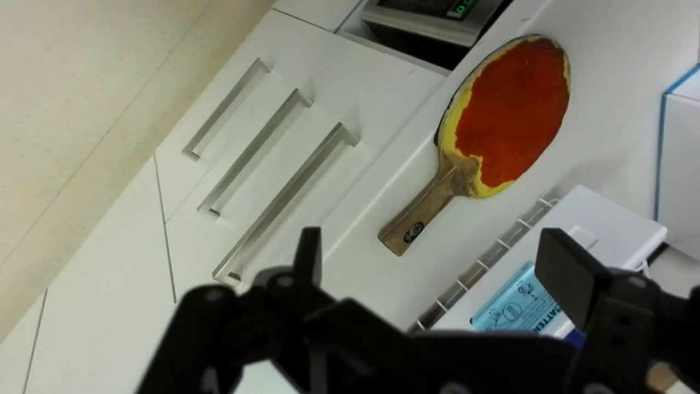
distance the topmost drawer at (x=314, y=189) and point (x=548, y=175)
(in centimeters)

I get 28.5 centimeters.

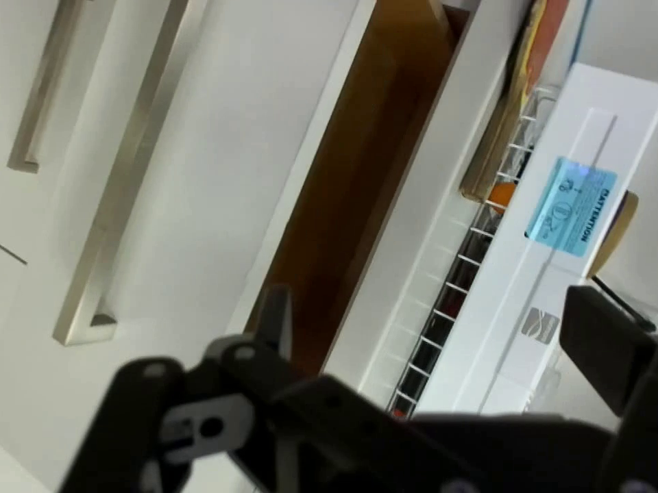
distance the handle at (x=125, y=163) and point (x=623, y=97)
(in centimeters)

I get 51.2 centimeters.

